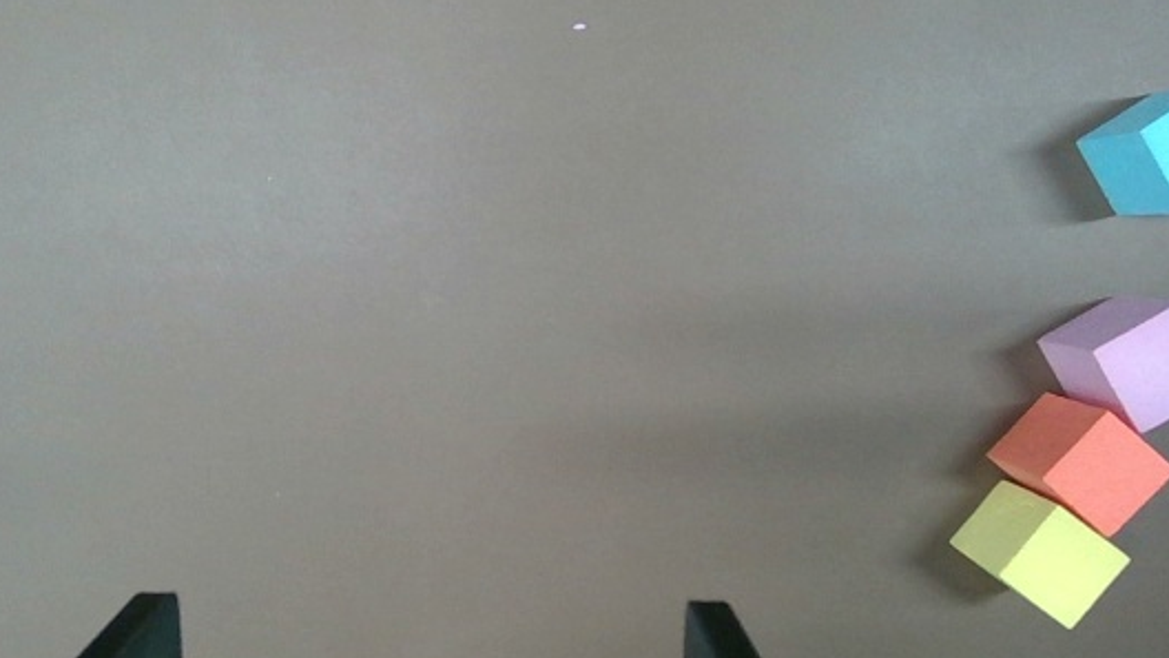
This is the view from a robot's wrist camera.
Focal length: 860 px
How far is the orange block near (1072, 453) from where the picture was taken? Looks like 53.7 cm.
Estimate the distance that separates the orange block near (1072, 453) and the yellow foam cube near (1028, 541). 6.3 cm
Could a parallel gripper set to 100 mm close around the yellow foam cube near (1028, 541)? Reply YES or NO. YES.
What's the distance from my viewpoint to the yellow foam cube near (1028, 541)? That's 54.2 cm.
